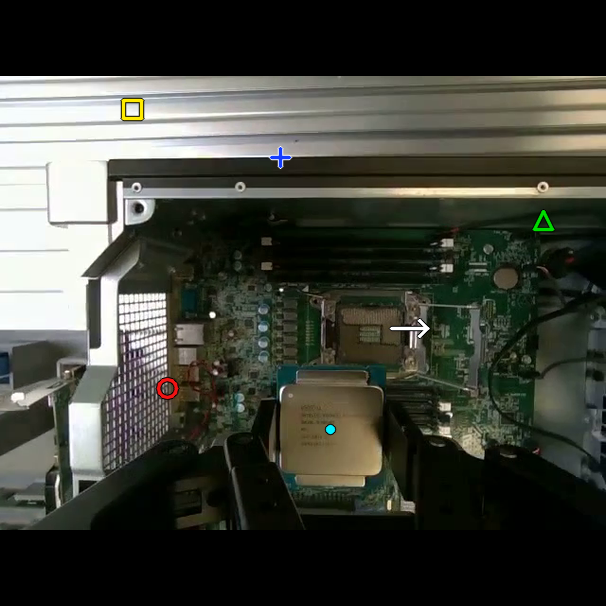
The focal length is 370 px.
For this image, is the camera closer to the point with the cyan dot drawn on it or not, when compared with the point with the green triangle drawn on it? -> yep
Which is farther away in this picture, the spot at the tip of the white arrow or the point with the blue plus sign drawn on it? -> the spot at the tip of the white arrow
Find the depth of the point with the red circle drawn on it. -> 29.8 cm
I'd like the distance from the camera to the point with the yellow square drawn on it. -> 33.2 cm
